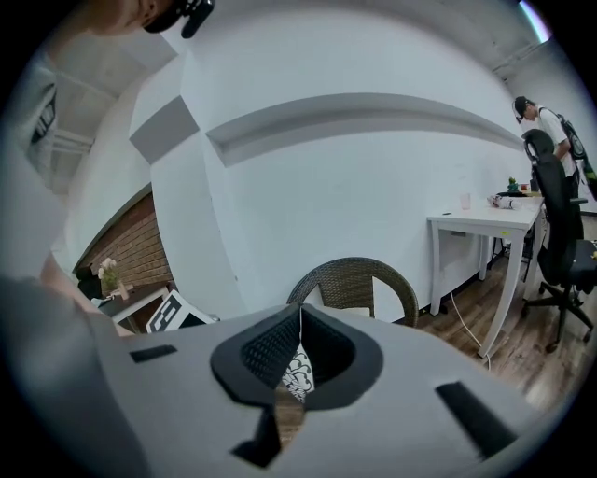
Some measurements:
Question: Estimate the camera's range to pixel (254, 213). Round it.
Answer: 29 inches.

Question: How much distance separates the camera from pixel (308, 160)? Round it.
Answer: 28 inches.

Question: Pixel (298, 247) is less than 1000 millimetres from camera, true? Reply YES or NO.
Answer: YES.

